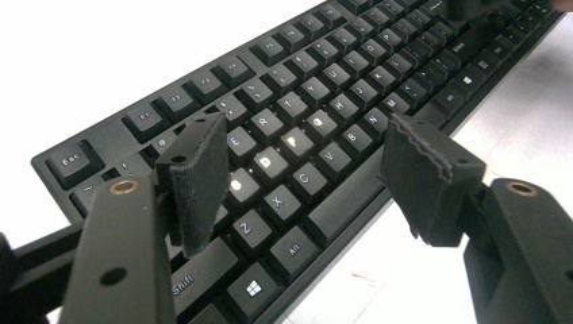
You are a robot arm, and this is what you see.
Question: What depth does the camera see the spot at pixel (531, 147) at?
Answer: The depth is 20.1 centimetres.

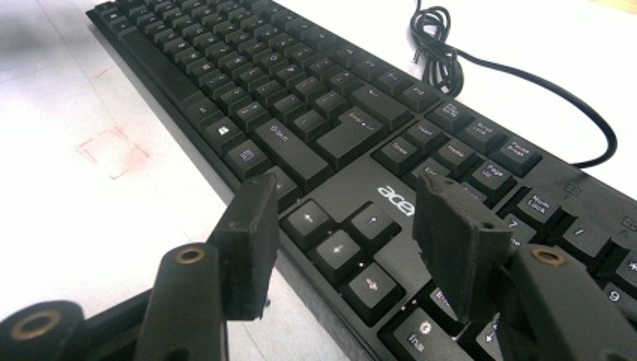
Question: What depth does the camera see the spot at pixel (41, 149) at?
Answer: The depth is 19.9 centimetres.

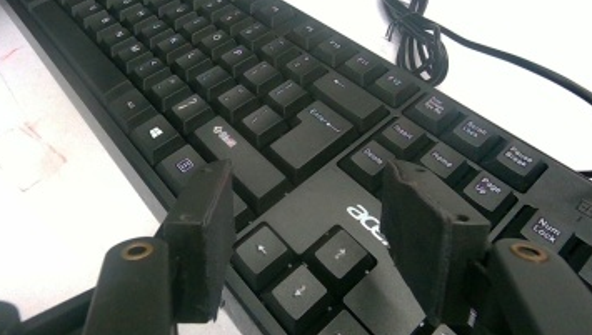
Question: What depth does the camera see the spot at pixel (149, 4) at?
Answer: The depth is 21.5 centimetres.

